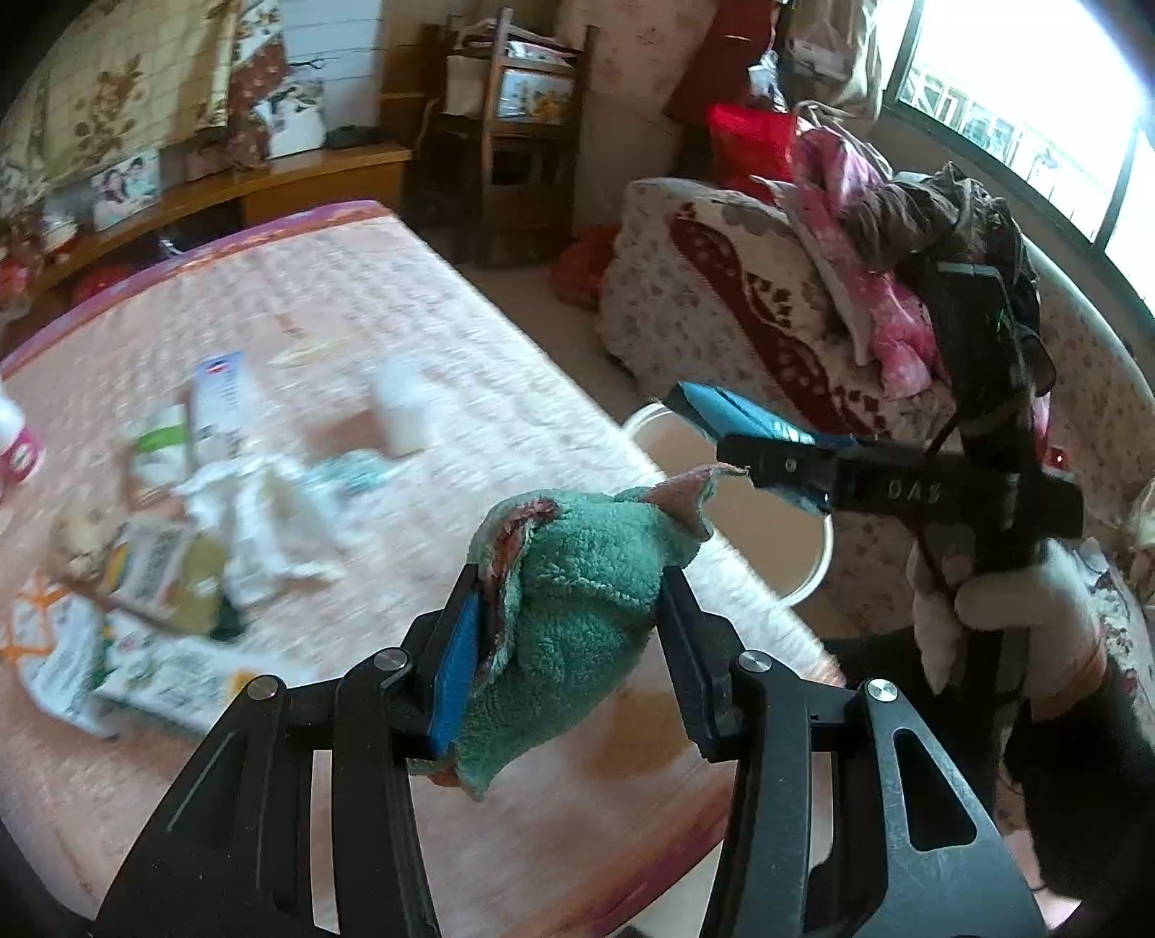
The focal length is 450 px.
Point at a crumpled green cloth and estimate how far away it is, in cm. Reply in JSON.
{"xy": [578, 571], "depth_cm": 10.5}
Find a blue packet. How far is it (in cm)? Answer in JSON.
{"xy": [737, 419], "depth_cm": 19.1}
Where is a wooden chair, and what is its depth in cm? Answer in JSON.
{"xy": [506, 138], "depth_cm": 109.3}
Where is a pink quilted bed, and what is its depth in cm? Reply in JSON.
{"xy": [376, 304], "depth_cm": 38.2}
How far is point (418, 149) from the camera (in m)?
1.25
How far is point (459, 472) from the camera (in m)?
0.28
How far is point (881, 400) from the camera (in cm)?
57.3
